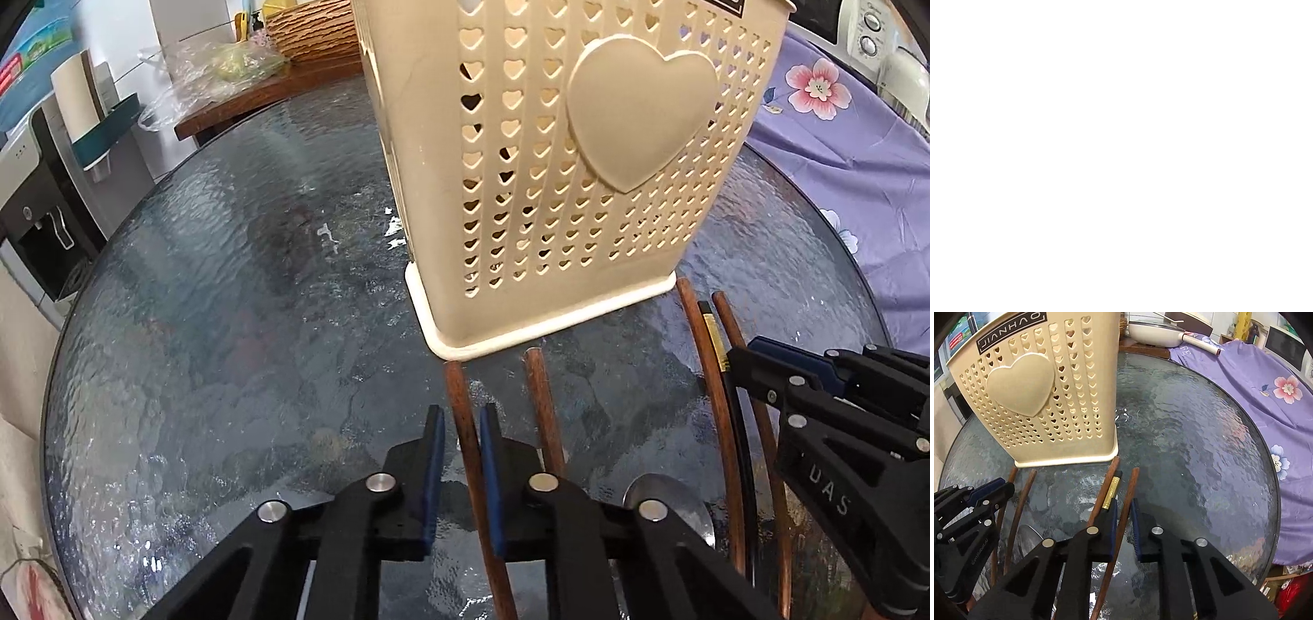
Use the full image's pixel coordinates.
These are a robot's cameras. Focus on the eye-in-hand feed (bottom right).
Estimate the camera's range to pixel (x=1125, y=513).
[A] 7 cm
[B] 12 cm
B
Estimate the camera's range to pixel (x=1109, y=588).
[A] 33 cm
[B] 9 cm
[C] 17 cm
B
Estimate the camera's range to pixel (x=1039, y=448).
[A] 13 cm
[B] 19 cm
A
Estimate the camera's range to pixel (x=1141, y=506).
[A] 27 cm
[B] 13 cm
B
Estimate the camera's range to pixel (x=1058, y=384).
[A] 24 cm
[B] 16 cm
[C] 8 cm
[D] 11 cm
C
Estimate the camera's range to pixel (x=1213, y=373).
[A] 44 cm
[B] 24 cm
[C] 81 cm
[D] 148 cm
A
